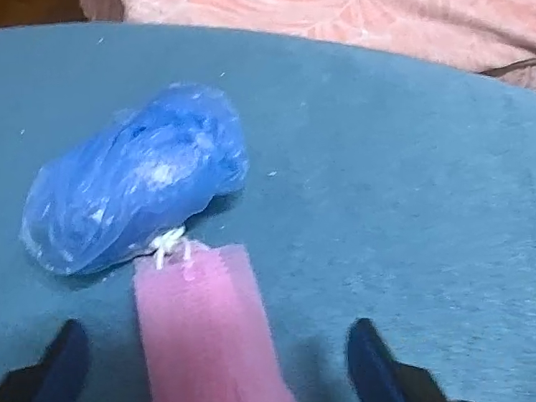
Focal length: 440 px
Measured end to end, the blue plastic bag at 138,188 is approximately 9.8 centimetres.
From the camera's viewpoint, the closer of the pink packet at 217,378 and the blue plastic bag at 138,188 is the pink packet.
